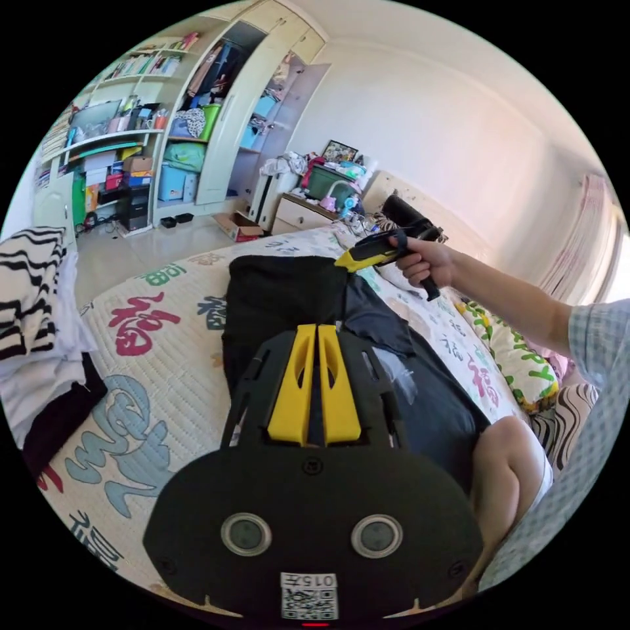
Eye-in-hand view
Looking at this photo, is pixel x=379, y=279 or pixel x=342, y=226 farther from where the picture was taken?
Pixel x=342, y=226
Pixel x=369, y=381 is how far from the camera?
80 mm
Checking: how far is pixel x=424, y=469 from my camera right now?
41 mm
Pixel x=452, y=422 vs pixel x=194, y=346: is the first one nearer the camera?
No
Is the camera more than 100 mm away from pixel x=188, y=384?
Yes
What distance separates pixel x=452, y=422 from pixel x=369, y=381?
345 mm
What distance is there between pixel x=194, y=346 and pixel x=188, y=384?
59 mm
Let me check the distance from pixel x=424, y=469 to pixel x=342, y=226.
1351 mm
